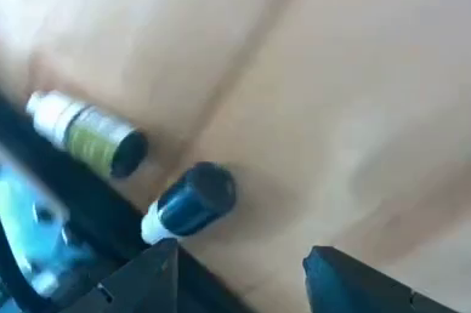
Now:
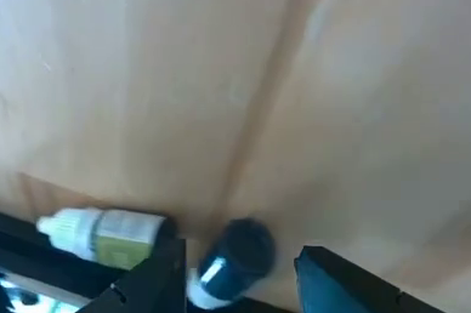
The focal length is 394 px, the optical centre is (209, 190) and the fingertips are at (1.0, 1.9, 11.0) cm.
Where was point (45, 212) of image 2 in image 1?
[39, 89]
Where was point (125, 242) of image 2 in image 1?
[97, 137]
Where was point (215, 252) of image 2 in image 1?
[180, 186]
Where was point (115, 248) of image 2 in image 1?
[86, 139]
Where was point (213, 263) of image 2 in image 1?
[175, 197]
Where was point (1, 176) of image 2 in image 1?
[18, 49]
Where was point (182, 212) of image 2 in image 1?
[158, 129]
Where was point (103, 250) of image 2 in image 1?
[76, 138]
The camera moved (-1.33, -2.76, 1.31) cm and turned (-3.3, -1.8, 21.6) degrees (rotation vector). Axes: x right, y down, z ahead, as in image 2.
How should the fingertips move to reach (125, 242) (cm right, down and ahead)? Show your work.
Match in image 1: (97, 137)
Lens distortion: small
Without the rotation = (97, 137) rotated by (3.3, 1.8, -21.6) degrees = (94, 158)
Parallax in y = 158 − 242 = -84 px
Pixels from centre = 158 − 190 = -32 px
Depth = (focal length × move down − pixels from centre × move ahead) ÷ parallax = (394 × (-2.76) − (-32) × 1.31) ÷ (-84) = (-1087.44 − (-41.92)) ÷ (-84) = -1045.52 ÷ (-84) = 12.4 cm
Right of the camera = (x − centre x) × depth ÷ focal length = (125 − 209) × 12.4 ÷ 394 = -2.6 cm
Down from the camera = (y − centre y) × depth ÷ focal length = (242 − 190) × 12.4 ÷ 394 = 1.6 cm
From the fingertips = (right, down, depth) − fingertips = (-2.6, 1.6, 12.4) − (1.0, 1.9, 11.0) = (-3.6, -0.3, 1.4) cm
Would the fingertips close on that exact spot? no
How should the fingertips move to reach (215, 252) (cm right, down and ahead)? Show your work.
Match in image 1: (180, 186)
Lens distortion: small
Without the rotation = (180, 186) rotated by (3.3, 1.8, -21.6) degrees = (188, 172)
Parallax in y = 172 − 252 = -80 px
Pixels from centre = 172 − 190 = -18 px
Depth = (focal length × move down − pixels from centre × move ahead) ÷ parallax = (394 × (-2.76) − (-18) × 1.31) ÷ (-80) = (-1087.44 − (-23.58)) ÷ (-80) = -1063.86 ÷ (-80) = 13.3 cm
Right of the camera = (x − centre x) × depth ÷ focal length = (215 − 209) × 13.3 ÷ 394 = 0.2 cm
Down from the camera = (y − centre y) × depth ÷ focal length = (252 − 190) × 13.3 ÷ 394 = 2.1 cm
From the fingertips = (right, down, depth) − fingertips = (0.2, 2.1, 13.3) − (1.0, 1.9, 11.0) = (-0.8, 0.2, 2.3) cm
Would the fingertips close on that exact spot? no
